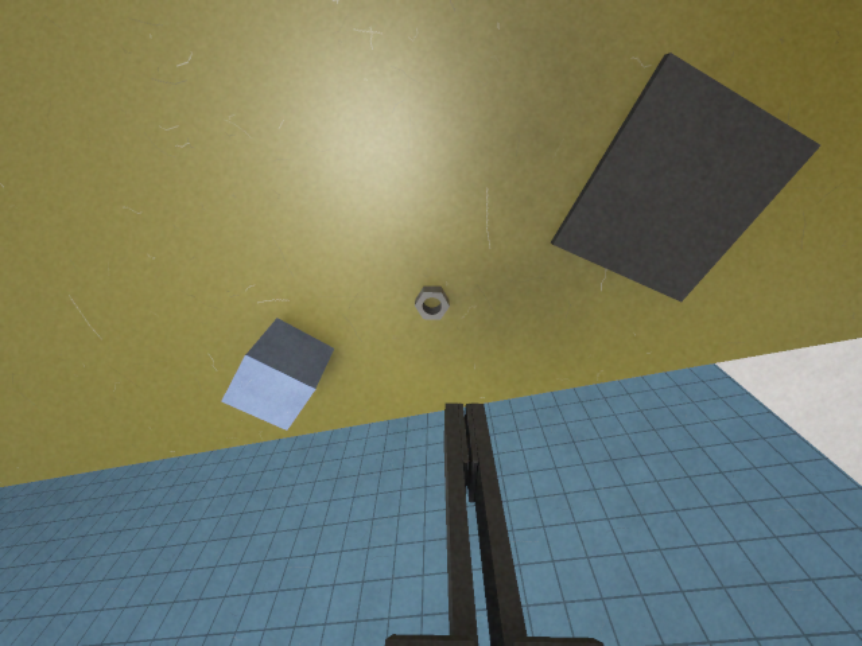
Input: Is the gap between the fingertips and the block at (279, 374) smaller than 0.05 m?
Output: no
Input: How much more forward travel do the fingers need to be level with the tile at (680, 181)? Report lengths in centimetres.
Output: 7.9 cm along the approach axis.
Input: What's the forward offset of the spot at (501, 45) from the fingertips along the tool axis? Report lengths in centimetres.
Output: Estimated 8.2 cm.
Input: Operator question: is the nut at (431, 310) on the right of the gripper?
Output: no
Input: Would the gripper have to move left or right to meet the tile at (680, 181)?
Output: Right!
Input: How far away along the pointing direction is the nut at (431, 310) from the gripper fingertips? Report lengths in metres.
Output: Still 0.082 m.
